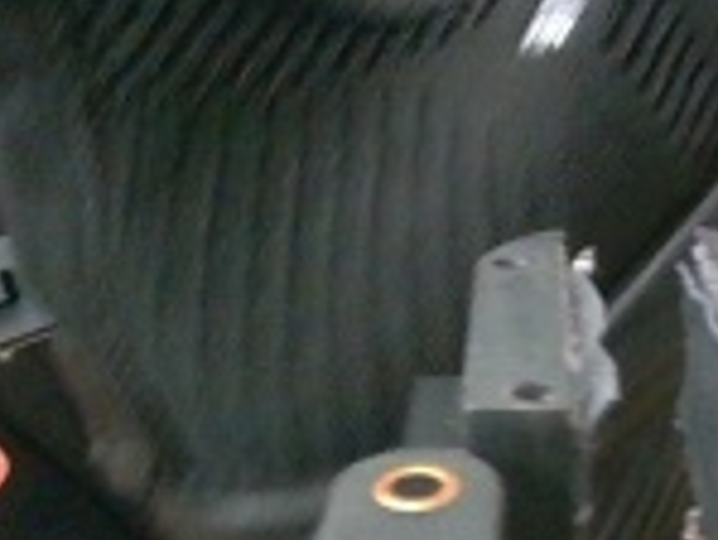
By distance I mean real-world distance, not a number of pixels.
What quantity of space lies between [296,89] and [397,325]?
0.108ft

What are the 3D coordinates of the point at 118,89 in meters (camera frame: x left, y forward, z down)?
(0.028, 0.130, -0.021)

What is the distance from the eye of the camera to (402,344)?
13.3 cm

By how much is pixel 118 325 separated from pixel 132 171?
0.02 metres

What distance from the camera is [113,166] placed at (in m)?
0.13

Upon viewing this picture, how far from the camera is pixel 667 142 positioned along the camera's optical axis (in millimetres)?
137

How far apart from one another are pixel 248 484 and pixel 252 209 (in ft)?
0.11

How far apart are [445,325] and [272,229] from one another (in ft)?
0.08

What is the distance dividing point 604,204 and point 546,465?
67 millimetres

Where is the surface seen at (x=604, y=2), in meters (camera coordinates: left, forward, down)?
(-0.033, 0.136, -0.036)

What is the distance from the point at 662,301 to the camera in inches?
4.96

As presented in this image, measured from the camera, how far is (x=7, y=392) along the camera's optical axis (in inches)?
53.79

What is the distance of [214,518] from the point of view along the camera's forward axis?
138mm

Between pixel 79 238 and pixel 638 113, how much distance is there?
7.2cm

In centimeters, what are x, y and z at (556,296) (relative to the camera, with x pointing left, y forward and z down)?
(-1.8, 9.1, 0.2)

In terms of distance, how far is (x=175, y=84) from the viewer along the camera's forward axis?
5.20 inches

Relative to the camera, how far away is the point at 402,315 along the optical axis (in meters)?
0.13

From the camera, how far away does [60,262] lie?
13.4cm
